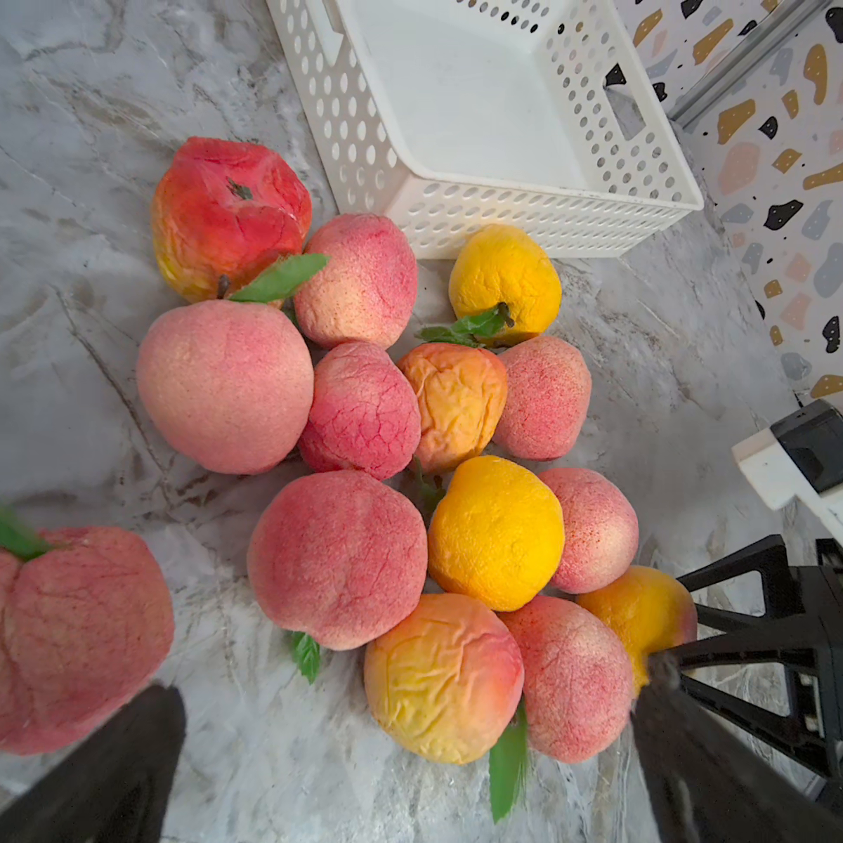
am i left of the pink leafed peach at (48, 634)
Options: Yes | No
No
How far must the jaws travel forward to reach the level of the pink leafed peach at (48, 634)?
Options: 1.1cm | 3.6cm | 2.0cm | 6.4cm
3.6cm
